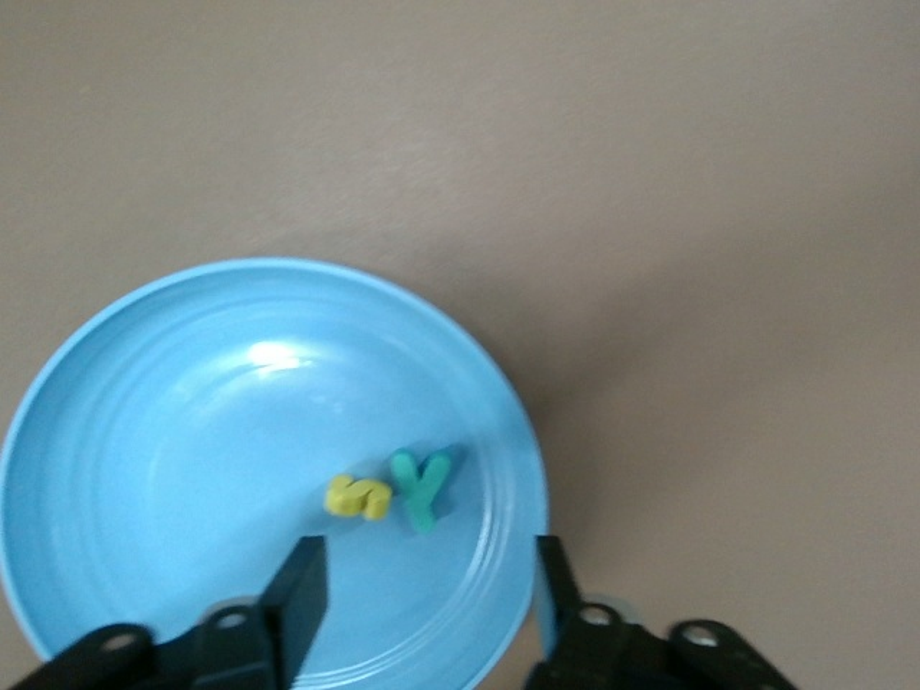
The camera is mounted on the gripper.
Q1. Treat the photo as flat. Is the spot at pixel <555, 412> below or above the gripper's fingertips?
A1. above

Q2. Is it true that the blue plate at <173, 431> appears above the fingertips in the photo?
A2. yes

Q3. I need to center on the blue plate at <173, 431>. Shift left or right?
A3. left

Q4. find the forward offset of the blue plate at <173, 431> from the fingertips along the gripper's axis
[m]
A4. ~0.052 m

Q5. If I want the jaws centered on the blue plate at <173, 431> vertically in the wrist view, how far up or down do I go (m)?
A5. up 0.027 m

